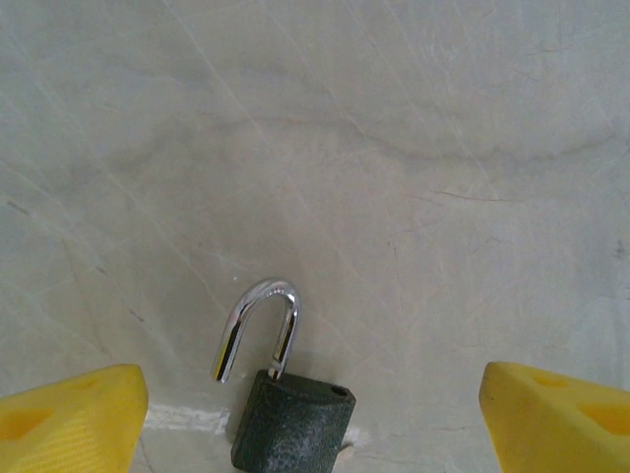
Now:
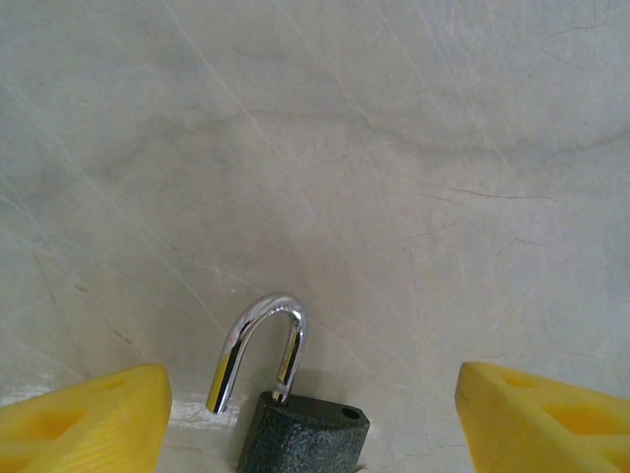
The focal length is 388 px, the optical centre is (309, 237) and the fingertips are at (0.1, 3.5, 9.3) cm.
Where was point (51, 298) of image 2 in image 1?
[75, 278]
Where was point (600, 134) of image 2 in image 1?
[568, 145]
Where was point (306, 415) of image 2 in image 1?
[298, 390]
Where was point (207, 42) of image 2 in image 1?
[218, 58]
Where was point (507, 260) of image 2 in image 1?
[483, 257]
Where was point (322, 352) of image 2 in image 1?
[314, 336]
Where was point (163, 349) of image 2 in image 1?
[171, 327]
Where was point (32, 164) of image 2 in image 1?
[64, 159]
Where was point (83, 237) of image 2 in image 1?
[104, 225]
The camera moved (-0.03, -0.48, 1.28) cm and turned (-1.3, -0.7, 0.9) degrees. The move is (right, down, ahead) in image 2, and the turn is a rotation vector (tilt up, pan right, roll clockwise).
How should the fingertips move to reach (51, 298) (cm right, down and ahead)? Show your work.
In image 1: (75, 278)
Lens distortion: small
With the camera's turn undone = (75, 278) rotated by (1.3, 0.7, -0.9) degrees = (83, 272)
Parallax in x = 83 - 51 = 32 px
Pixels from centre = 83 - 309 = -226 px
Depth = (focal length × move right - pixels from centre × move ahead) / parallax = (388 × (-0.03) - (-226) × 1.28) / 32 = (-11.64 - (-289.28)) / 32 = 277.64 / 32 = 8.7 cm
Right of the camera = (x - centre x) × depth / focal length = (51 - 309) × 8.7 / 388 = -5.8 cm
Down from the camera = (y - centre y) × depth / focal length = (298 - 237) × 8.7 / 388 = 1.4 cm
Offset = (right, down, depth) - fingertips = (-5.8, 1.4, 8.7) - (0.1, 3.5, 9.3) = (-5.9, -2.1, -0.6) cm
Would closing now pinch that exact spot? no
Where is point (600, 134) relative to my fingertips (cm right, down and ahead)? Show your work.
In image 1: (568, 145)
Lens distortion: small
With the camera's turn undone = (568, 145) rotated by (1.3, 0.7, -0.9) degrees = (575, 131)
Parallax in x = 575 - 600 = -25 px
Pixels from centre = 575 - 309 = 266 px
Depth = (focal length × move right - pixels from centre × move ahead) / parallax = (388 × (-0.03) - 266 × 1.28) / (-25) = (-11.64 - 340.48) / (-25) = -352.12 / (-25) = 14.1 cm
Right of the camera ≈ 10.8 cm
Down from the camera ≈ -3.8 cm
Offset = (right, down, depth) - fingertips = (10.8, -3.8, 14.1) - (0.1, 3.5, 9.3) = (10.7, -7.3, 4.8) cm
Would closing now pinch that exact spot? no
